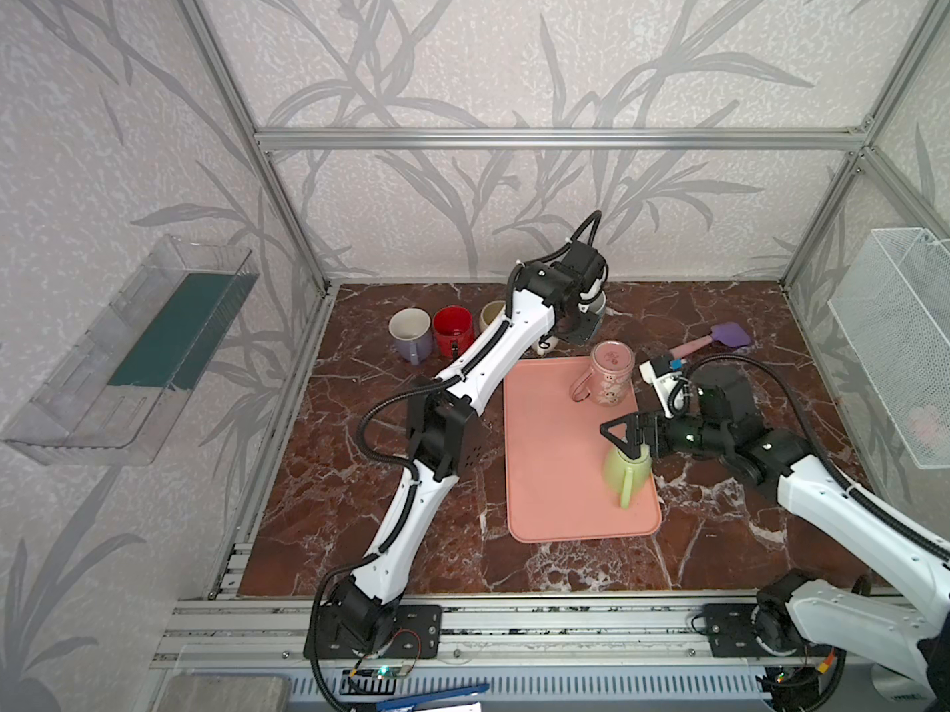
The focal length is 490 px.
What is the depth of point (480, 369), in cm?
61.2
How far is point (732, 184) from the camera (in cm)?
107.7
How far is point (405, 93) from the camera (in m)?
0.919
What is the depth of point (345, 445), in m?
0.960
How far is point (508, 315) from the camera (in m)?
0.656
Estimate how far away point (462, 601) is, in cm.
79.9
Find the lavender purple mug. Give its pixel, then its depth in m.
(410, 327), 1.061 m
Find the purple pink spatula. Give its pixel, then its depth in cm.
(731, 334), 114.0 cm
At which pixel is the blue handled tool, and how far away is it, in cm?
(462, 705), 68.7 cm
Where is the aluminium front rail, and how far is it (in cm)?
(574, 650), 74.5 cm
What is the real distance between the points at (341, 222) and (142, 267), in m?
0.473
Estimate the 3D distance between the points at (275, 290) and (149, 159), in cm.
39.5
